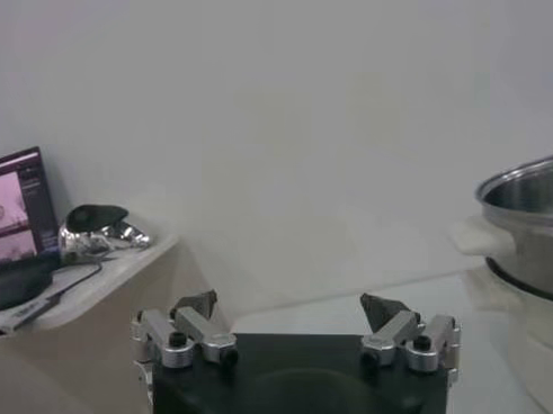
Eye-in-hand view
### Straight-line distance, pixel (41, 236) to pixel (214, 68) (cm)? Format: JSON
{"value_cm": 53.9}

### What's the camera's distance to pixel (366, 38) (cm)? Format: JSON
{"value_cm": 66.7}

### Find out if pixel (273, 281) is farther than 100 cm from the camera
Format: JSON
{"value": false}

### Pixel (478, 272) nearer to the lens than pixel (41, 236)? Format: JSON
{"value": true}

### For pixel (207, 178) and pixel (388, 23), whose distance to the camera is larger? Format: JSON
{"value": "pixel (207, 178)"}

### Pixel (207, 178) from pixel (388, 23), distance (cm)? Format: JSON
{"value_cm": 44.7}

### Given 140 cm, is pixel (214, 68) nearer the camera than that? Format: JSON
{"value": true}

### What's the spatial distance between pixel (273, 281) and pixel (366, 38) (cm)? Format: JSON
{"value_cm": 50.5}

